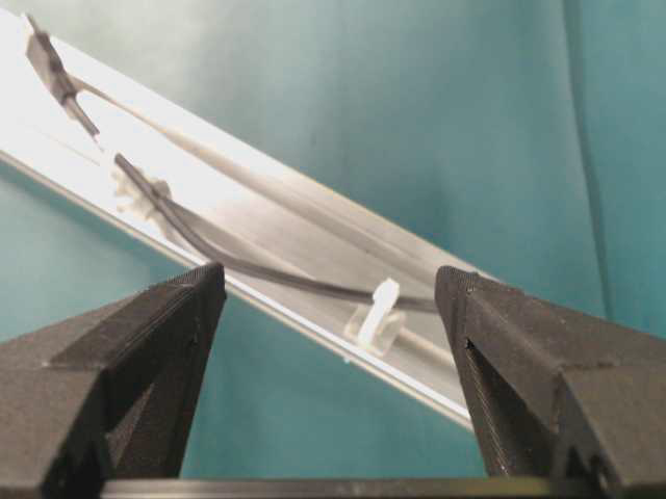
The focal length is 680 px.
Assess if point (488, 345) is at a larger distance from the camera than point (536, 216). No.
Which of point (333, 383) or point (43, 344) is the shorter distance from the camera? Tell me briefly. Between point (333, 383) and point (43, 344), the lens is nearest to point (43, 344).
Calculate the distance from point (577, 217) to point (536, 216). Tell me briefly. From point (577, 217) to point (536, 216) it is 0.020 m.
